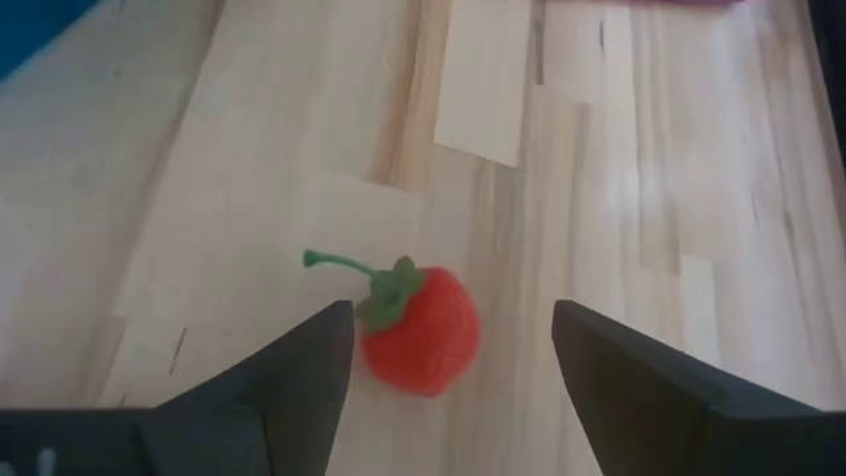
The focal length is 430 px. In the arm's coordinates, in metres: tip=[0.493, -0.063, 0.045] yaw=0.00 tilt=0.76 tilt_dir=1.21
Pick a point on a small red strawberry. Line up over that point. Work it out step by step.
Small red strawberry: at (422, 329)
Where the gripper would land: (428, 325)
Error right in the image ≈ -0.001 m
Error up in the image ≈ -0.001 m
Image right, in the arm's axes = (cos(yaw), sin(yaw)) = (cos(0.00), sin(0.00)) = (1.000, 0.000)
Image up, in the arm's axes = (-sin(yaw), cos(yaw)) = (0.000, 1.000)
Move = error right * image right + error up * image up = -0.001 * (1.000, 0.000) + (-0.001) * (0.000, 1.000) = (-0.001, -0.001) m
Goal = tip + move = (0.493, -0.063) + (-0.001, -0.001) = (0.492, -0.064) m
Distance to move = sqrt((-0.001)^2 + (-0.001)^2) = 0.001 m
Lined up already (within 0.02 m)? 0.001 < 0.02, so yes
